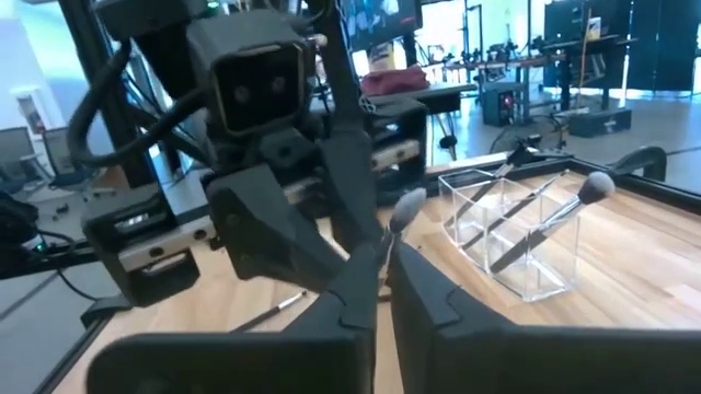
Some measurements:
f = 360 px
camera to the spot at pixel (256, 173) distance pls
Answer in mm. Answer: 165 mm.
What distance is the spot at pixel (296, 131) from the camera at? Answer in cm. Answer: 19.2 cm.
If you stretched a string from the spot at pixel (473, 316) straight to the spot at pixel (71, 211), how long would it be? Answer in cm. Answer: 458.7 cm.
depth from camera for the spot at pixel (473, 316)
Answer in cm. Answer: 6.3 cm.
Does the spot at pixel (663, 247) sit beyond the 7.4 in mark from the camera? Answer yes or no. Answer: Yes.
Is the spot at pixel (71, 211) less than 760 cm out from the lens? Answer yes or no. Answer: Yes.
